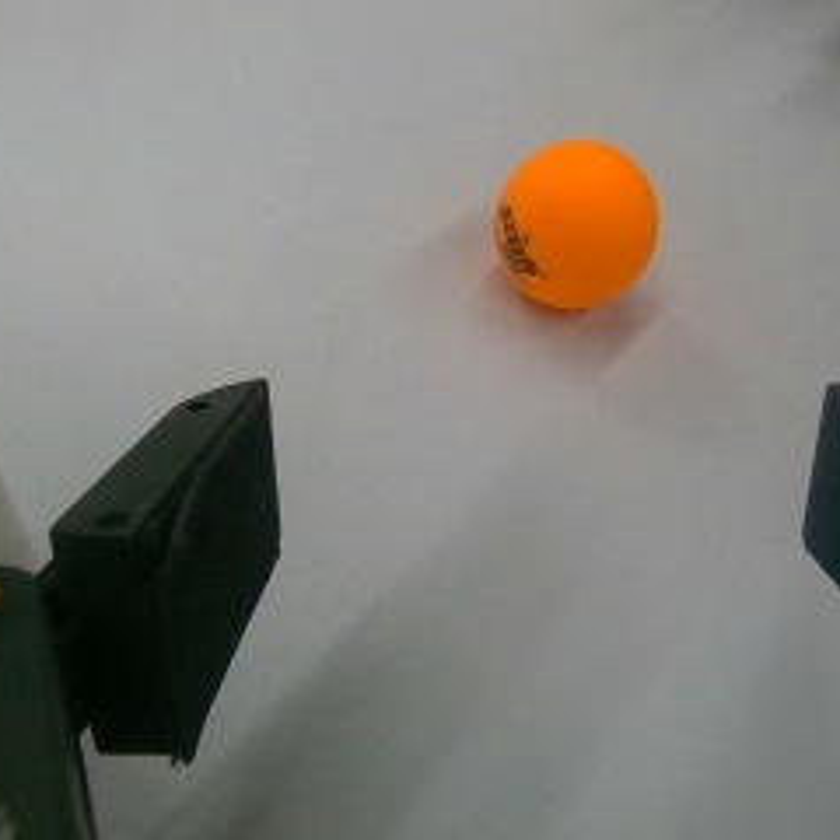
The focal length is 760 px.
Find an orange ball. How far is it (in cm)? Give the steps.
Location: (575, 211)
Edge pixels: (575, 141), (575, 309)
Apparent size = 309 − 141 = 168 px
Real size ≈ 3.9 cm
Distance = focal length × real size / apparent size = 760 × 3.9 / 168 = 17.6 cm
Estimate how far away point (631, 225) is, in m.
0.174
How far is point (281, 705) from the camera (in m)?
0.129
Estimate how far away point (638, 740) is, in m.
0.135
